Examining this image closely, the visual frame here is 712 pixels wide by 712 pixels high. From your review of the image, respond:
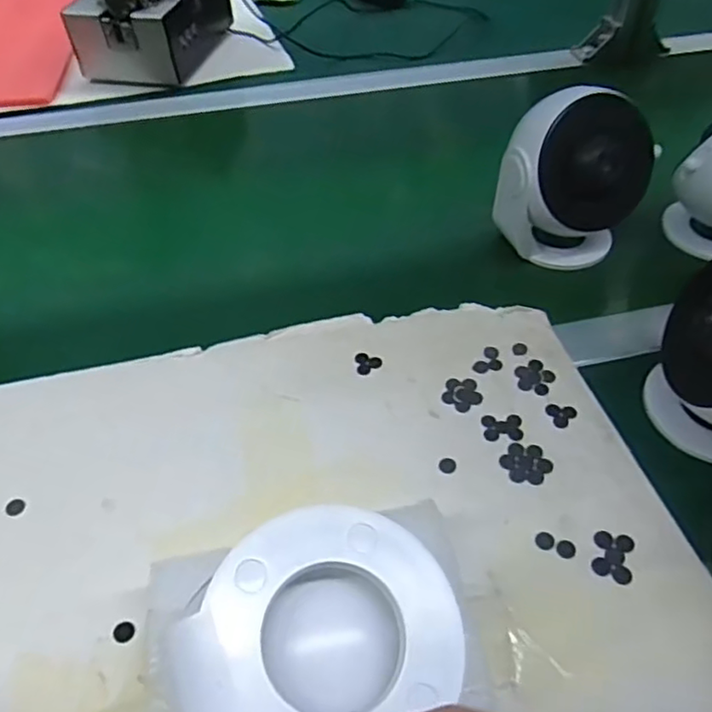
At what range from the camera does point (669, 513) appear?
1.180 feet

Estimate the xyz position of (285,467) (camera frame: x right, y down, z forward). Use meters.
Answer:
(-0.043, 0.068, 0.385)

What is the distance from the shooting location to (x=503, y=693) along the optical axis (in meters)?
0.296

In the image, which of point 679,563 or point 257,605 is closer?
point 257,605

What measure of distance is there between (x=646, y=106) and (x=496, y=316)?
513 millimetres

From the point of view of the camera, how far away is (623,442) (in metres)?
0.393

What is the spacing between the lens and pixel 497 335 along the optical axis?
0.453 m

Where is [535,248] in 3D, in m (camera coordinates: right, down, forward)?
(0.147, -0.088, 0.520)

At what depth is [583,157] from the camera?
0.469 meters

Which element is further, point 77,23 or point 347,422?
point 77,23

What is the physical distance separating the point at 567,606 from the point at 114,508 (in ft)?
0.843

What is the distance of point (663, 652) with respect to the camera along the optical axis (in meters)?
0.312

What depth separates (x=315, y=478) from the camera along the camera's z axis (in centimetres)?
38.0

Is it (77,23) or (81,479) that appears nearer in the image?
(81,479)

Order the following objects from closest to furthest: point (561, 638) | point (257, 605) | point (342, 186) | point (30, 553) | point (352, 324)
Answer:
point (257, 605) < point (561, 638) < point (30, 553) < point (352, 324) < point (342, 186)

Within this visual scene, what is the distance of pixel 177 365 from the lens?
1.433 feet

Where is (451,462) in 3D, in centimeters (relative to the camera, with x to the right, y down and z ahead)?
(5.8, 6.5, 38.5)

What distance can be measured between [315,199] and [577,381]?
1215 mm

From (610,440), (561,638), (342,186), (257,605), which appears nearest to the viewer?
(257,605)

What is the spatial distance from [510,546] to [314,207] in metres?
1.303

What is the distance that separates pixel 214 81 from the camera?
75.7 centimetres

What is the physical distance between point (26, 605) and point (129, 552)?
5.6 centimetres

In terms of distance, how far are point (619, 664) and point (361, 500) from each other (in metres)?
0.155
